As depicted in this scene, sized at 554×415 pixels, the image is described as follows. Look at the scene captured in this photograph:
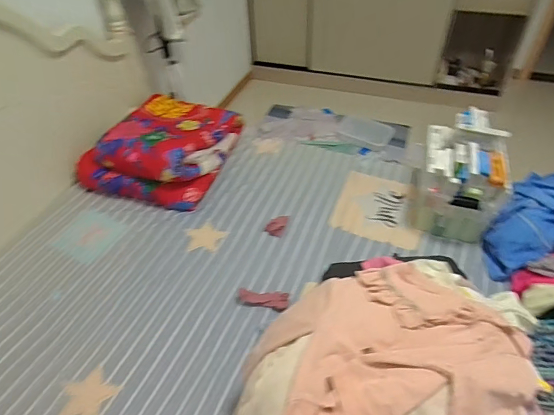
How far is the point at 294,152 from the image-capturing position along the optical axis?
180.7cm

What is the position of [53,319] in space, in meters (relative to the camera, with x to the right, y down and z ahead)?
(-0.698, 0.352, 1.218)

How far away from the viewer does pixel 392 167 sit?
66.01 inches

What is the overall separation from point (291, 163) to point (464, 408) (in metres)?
1.274

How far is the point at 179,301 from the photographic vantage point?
4.062ft

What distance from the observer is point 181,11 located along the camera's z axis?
1.797 m

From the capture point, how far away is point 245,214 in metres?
1.517

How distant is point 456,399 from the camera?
583mm

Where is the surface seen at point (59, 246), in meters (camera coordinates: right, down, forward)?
(-0.788, 0.143, 1.410)

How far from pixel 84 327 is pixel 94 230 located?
0.401 m

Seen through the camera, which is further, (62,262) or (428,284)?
(62,262)

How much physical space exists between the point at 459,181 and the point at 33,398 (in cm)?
138.7

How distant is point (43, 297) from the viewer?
4.172ft

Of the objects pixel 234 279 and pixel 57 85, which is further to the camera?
pixel 57 85

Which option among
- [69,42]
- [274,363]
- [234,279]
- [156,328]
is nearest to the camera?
[274,363]

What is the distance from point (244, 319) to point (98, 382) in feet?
1.407

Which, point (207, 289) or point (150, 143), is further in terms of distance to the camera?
point (150, 143)

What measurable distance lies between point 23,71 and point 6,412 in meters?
1.091

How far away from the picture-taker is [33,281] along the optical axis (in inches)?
51.99

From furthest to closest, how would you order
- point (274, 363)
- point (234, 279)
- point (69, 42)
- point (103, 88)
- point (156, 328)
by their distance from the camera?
point (103, 88) > point (69, 42) > point (234, 279) > point (156, 328) > point (274, 363)

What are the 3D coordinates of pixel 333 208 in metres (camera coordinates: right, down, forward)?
(0.220, 0.003, 1.509)

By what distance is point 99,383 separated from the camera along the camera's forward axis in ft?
3.488

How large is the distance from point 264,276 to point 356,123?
1629 millimetres
